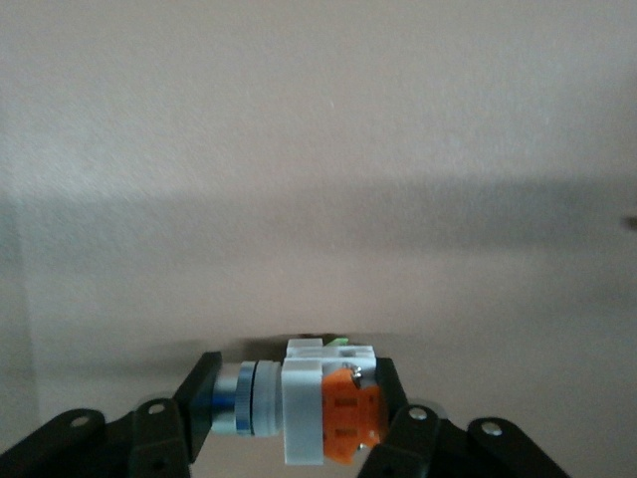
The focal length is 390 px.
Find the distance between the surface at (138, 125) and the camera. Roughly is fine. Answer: 15 centimetres.
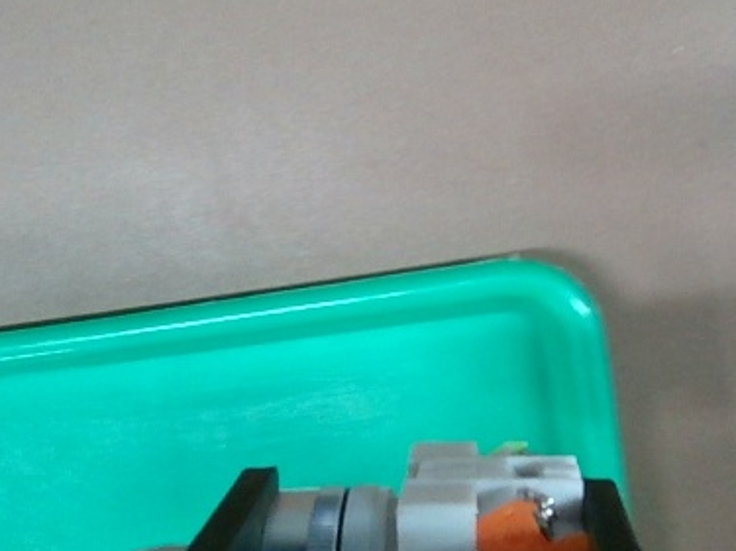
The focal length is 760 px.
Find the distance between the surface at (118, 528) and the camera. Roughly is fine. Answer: 32 centimetres.
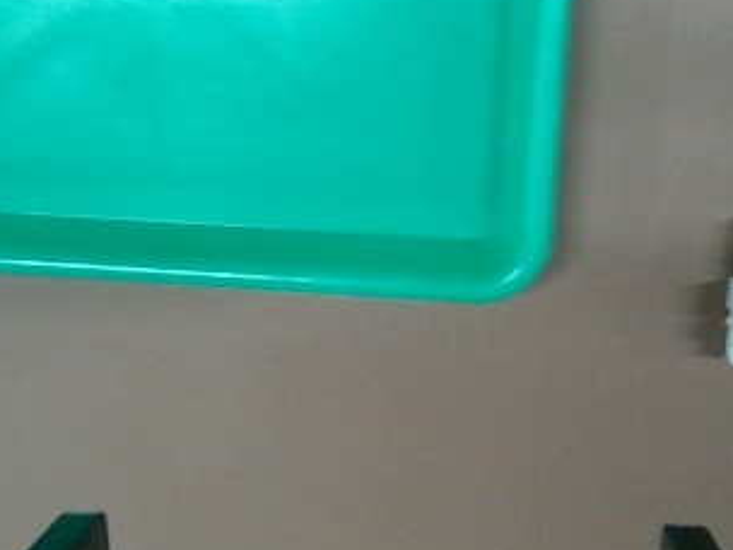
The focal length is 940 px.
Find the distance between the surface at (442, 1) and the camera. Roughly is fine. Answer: 37 centimetres.
